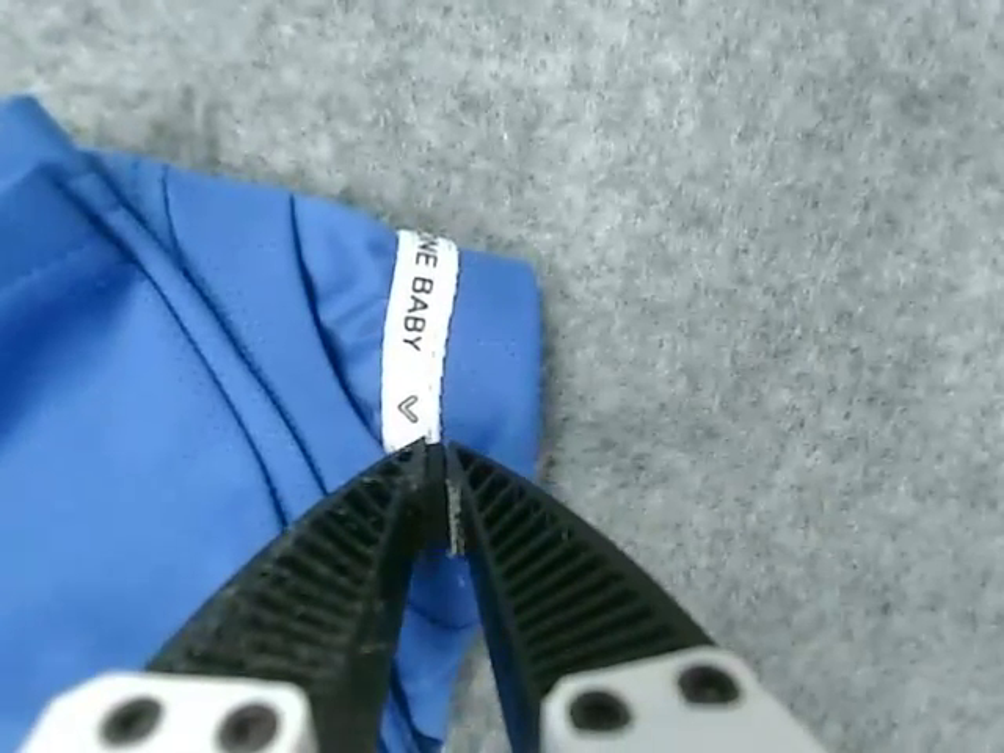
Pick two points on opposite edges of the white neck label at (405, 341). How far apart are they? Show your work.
Physical span ≈ 1.2 cm
Edge pixels: (382, 339), (446, 346)
Span in the image = √((446 − 382)² + (346 − 339)²) = 64 px
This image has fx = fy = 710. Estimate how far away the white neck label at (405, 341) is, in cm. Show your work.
Distance from the camera = focal length × physical span ÷ span in the image = 710 × 1.2 ÷ 64 = 13.3 cm
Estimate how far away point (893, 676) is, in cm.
15.9
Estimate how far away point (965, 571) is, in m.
0.160
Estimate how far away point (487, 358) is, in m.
0.135
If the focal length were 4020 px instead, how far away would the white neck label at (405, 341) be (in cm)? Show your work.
Distance from the camera = focal length × physical span ÷ span in the image = 4020 × 1.2 ÷ 64 = 75.4 cm
